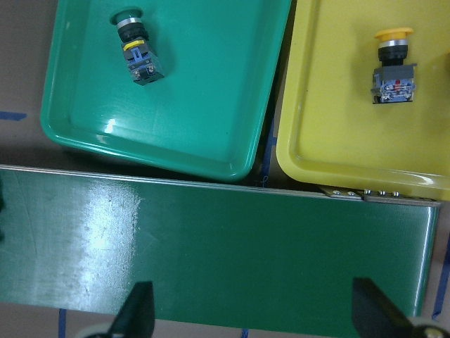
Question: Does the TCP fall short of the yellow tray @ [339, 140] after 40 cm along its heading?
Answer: no

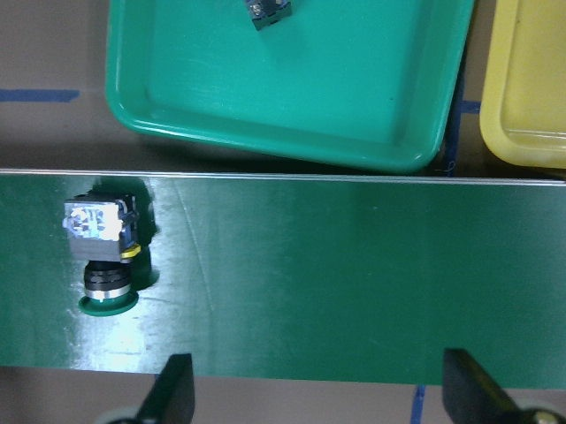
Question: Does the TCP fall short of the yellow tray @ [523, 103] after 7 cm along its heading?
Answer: yes

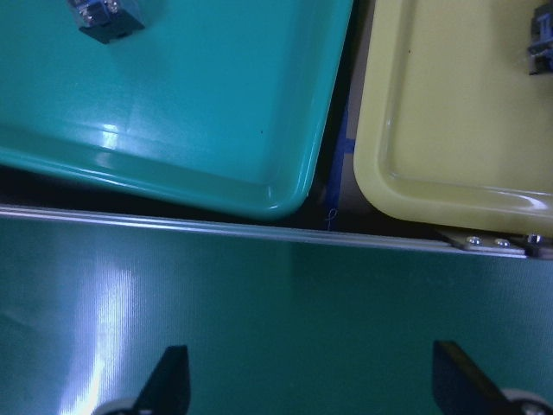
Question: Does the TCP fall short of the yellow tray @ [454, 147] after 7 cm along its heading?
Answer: yes

